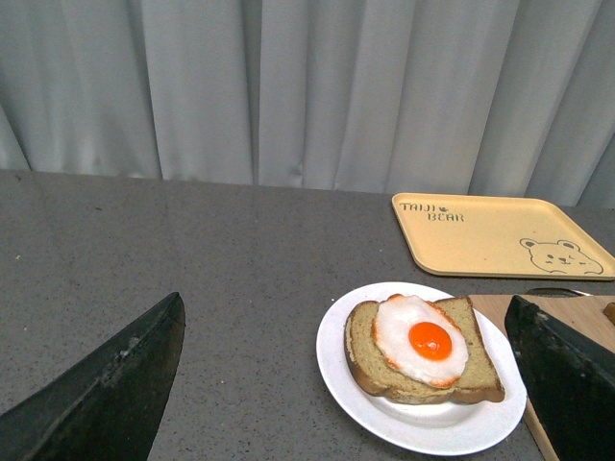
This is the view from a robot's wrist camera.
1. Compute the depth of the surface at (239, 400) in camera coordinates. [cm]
36 cm
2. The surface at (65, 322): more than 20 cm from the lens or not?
Yep
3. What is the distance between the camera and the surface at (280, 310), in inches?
18 in
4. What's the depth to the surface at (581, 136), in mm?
675 mm
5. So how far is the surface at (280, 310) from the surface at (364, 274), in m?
0.14 m
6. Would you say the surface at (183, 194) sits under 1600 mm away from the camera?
Yep
